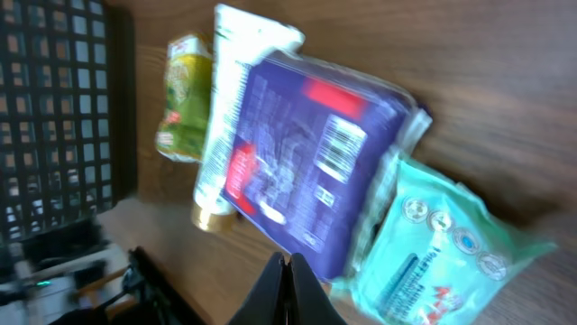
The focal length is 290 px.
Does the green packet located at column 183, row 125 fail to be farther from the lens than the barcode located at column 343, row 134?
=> no
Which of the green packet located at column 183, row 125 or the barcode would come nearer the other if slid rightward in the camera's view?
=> the green packet
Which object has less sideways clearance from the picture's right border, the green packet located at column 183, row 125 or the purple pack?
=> the purple pack
